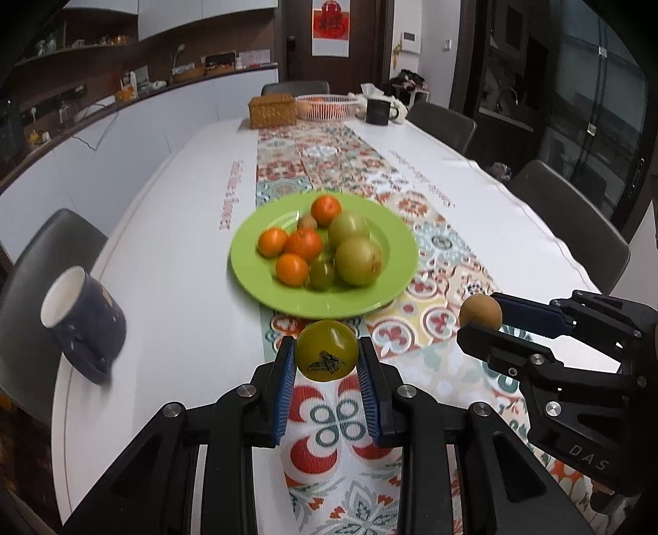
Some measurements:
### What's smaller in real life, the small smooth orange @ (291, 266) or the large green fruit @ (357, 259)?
The small smooth orange.

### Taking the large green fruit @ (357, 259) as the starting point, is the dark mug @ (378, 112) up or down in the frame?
Up.

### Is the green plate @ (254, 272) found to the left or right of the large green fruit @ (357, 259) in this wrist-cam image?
Left.

